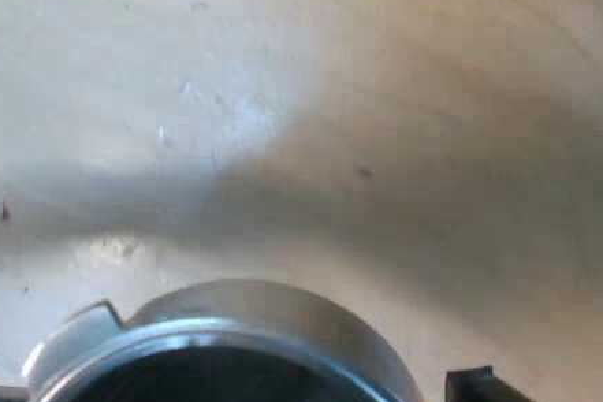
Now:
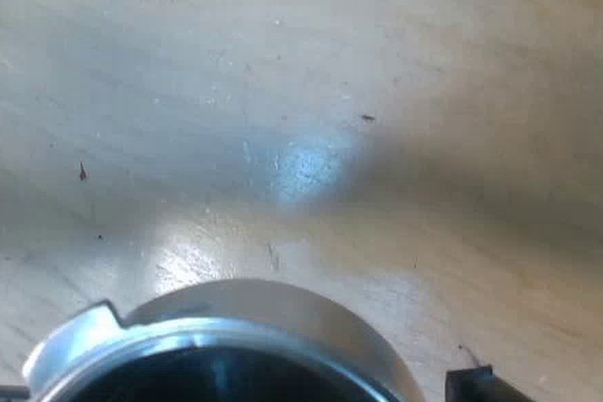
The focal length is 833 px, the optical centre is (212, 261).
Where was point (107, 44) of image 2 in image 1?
[40, 55]
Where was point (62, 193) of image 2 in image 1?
out of view
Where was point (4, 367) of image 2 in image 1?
out of view
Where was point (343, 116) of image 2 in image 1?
[335, 171]
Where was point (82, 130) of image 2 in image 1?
[6, 160]
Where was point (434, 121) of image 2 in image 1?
[445, 185]
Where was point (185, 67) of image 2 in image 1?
[140, 94]
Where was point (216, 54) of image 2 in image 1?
[181, 80]
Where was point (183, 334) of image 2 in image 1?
moved
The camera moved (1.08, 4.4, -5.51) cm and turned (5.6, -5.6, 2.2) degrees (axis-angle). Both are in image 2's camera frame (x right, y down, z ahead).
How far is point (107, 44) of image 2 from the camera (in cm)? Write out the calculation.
In image 1: (40, 55)
Lens distortion: small
Corrected for the turn = (40, 55) rotated by (-5.6, 5.6, -2.2) degrees = (120, 147)
Disparity in y = 147 - 44 = 103 px
Pixels from centre = 147 - 261 = -114 px
Depth = (focal length · move down - pixels from centre · move ahead) / disparity = (833 · 4.4 - (-114) · (-5.51)) / 103 = (3665.2 - 628.14) / 103 = 3037.06 / 103 = 29.5 cm
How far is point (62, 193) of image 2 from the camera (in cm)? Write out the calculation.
In image 1: out of view, so can't triangulate
Estimated depth ≈ 30.6 cm
